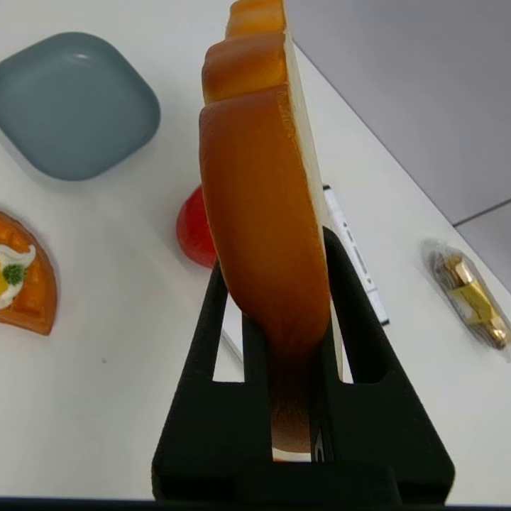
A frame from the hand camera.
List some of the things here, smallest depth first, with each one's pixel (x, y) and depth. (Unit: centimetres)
- red ball: [193, 234]; 38.3 cm
- white marker: [338, 219]; 46.9 cm

